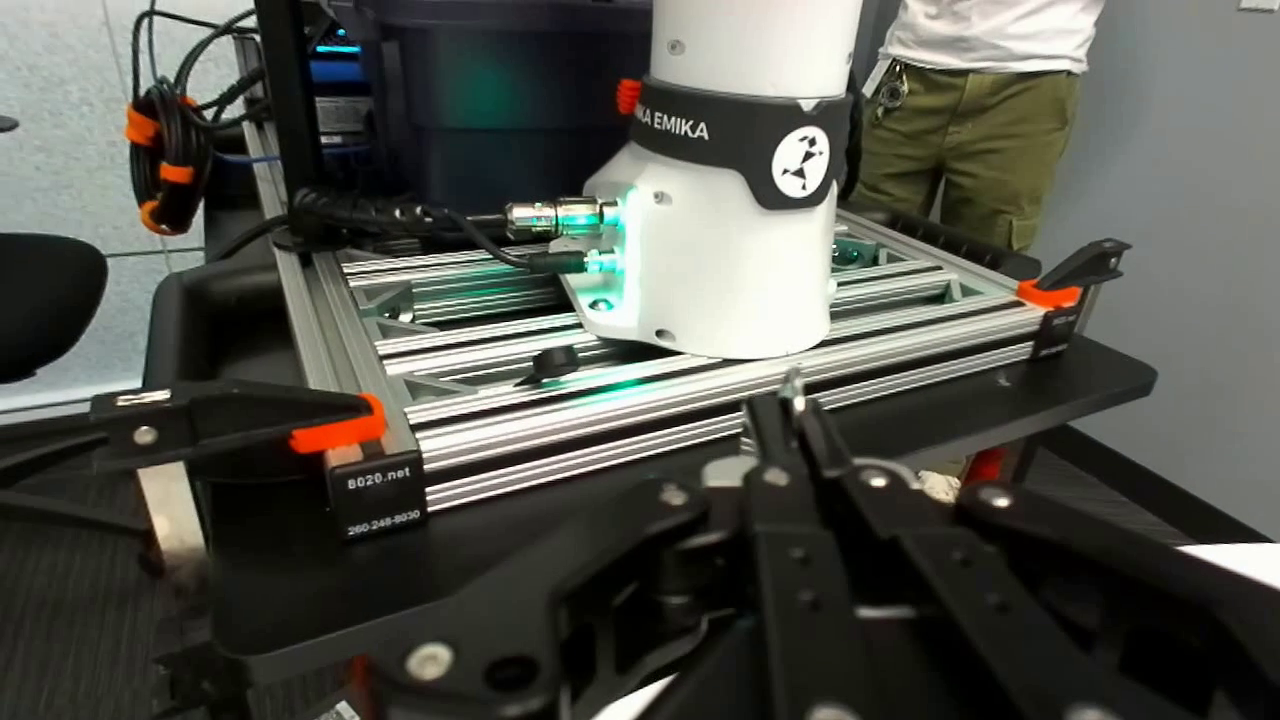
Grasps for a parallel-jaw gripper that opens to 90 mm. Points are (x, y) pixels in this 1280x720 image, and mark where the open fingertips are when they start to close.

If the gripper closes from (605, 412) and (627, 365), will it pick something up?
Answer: No

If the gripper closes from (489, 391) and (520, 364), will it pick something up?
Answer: No

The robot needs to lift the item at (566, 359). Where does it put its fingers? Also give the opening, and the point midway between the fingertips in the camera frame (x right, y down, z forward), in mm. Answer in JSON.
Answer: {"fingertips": [[490, 376], [616, 387]], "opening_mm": 64, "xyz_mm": [-46, 9, 369]}

